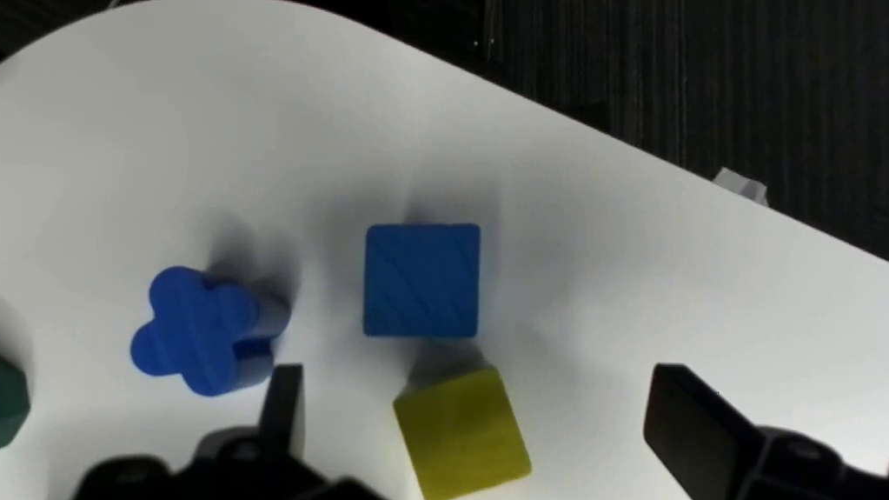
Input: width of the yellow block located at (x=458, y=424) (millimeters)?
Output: 29 millimeters
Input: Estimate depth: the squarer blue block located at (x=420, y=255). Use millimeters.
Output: 168 millimeters
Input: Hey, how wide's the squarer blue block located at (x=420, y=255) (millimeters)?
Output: 30 millimeters
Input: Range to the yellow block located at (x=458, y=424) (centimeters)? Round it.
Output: 17 centimeters
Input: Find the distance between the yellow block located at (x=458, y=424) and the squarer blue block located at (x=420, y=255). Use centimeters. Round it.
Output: 5 centimeters
